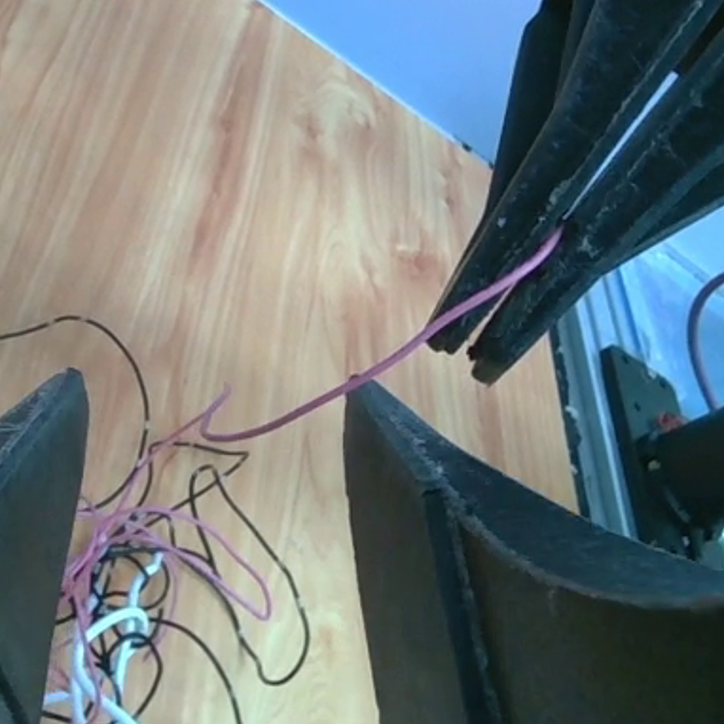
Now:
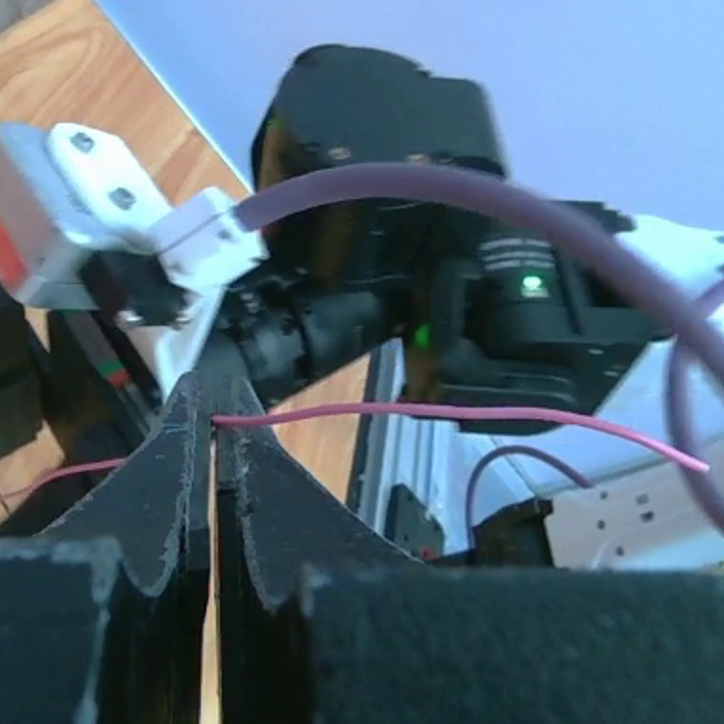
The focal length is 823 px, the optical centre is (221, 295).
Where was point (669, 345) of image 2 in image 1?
out of view
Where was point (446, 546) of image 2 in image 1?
[681, 402]
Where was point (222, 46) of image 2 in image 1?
out of view
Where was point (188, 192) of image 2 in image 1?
[272, 75]
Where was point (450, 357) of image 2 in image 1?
moved
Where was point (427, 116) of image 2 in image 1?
out of view
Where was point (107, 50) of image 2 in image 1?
out of view
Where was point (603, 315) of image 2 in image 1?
out of view
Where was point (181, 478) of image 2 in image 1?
on the gripper
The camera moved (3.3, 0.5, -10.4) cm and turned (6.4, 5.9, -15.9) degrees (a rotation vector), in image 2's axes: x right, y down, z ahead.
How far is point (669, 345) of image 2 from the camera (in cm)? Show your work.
Match in image 1: out of view, so can't triangulate
Depth by eye ≈ 28.4 cm
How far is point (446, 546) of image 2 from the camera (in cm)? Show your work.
Match in image 1: (681, 402)
Lens distortion: small
With the camera's turn undone = (681, 402) rotated by (-6.4, -5.9, 15.9) degrees = (530, 598)
Shift in x = 530 − 446 = 84 px
Pixels from centre = 530 − 221 = 309 px
Depth = (focal length × move right − pixels from centre × move ahead) ÷ shift = (823 × 3.3 − 309 × (-10.4)) ÷ 84 = (2715.9 − (-3213.6)) ÷ 84 = 5929.5 ÷ 84 = 70.6 cm
